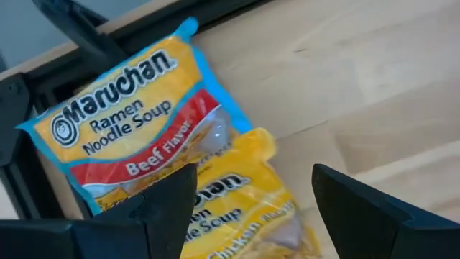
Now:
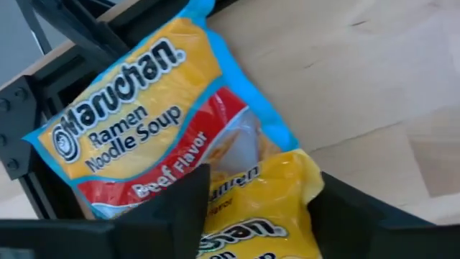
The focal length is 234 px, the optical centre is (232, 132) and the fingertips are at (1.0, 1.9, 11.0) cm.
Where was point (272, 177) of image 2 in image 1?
[240, 147]
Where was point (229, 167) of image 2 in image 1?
[206, 149]
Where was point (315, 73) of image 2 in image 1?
[268, 85]
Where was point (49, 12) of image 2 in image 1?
[58, 19]
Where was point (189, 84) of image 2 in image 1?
[179, 84]
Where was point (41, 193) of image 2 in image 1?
[21, 183]
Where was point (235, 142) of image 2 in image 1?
[211, 129]
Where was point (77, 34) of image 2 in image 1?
[82, 40]
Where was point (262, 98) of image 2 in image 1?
[231, 99]
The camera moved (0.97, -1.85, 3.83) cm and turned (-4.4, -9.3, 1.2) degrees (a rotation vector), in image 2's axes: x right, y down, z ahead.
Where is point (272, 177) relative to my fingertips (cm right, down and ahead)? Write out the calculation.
Same point in image 1: (240, 147)
Lens distortion: small
Without the rotation = (240, 147) rotated by (4.4, 9.3, -1.2) degrees = (279, 129)
Shift in y = 129 − 177 = -48 px
Pixels from centre = 129 − 132 = -3 px
Depth = (focal length × move down − pixels from centre × move ahead) ÷ shift = (234 × (-1.85) − (-3) × 3.83) ÷ (-48) = (-432.9 − (-11.49)) ÷ (-48) = -421.41 ÷ (-48) = 8.8 cm
Right of the camera = (x − centre x) × depth ÷ focal length = (272 − 232) × 8.8 ÷ 234 = 1.5 cm
Down from the camera = (y − centre y) × depth ÷ focal length = (177 − 132) × 8.8 ÷ 234 = 1.7 cm
From the fingertips = (right, down, depth) − fingertips = (1.5, 1.7, 8.8) − (1.0, 1.9, 11.0) = (0.5, -0.2, -2.2) cm
Between the fingers? yes
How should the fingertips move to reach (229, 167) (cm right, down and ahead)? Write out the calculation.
Same point in image 1: (206, 149)
Lens distortion: small
Without the rotation = (206, 149) rotated by (4.4, 9.3, -1.2) degrees = (244, 131)
Shift in y = 131 − 167 = -36 px
Pixels from centre = 131 − 132 = -1 px
Depth = (focal length × move down − pixels from centre × move ahead) ÷ shift = (234 × (-1.85) − (-1) × 3.83) ÷ (-36) = (-432.9 − (-3.83)) ÷ (-36) = -429.07 ÷ (-36) = 11.9 cm
Right of the camera = (x − centre x) × depth ÷ focal length = (229 − 232) × 11.9 ÷ 234 = -0.2 cm
Down from the camera = (y − centre y) × depth ÷ focal length = (167 − 132) × 11.9 ÷ 234 = 1.8 cm
From the fingertips = (right, down, depth) − fingertips = (-0.2, 1.8, 11.9) − (1.0, 1.9, 11.0) = (-1.2, -0.1, 0.9) cm
Between the fingers? maybe
